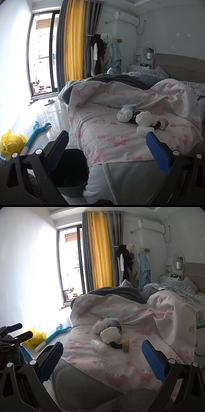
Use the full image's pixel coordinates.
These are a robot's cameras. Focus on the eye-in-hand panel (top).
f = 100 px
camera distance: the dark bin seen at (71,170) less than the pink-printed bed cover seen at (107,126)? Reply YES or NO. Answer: NO
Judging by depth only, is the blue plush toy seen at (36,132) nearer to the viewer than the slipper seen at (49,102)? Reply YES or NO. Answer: YES
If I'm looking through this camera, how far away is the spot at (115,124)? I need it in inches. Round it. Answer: 15
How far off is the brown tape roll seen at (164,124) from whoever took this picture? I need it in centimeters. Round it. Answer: 30
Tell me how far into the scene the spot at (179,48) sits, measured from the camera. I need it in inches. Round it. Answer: 55
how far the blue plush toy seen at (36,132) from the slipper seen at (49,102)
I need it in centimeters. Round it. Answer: 96
